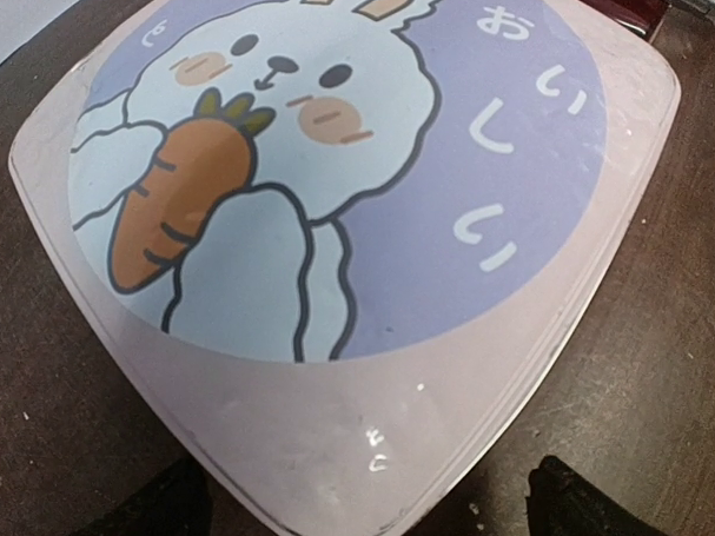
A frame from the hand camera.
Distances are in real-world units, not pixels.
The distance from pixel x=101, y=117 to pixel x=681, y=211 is 24.2 centimeters.
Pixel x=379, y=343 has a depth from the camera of 7.4 centimeters.
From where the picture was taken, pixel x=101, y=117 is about 9.9 centimeters away.
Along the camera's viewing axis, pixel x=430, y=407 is 7.0 centimeters out.
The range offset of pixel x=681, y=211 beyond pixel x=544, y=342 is 7.6 centimeters.
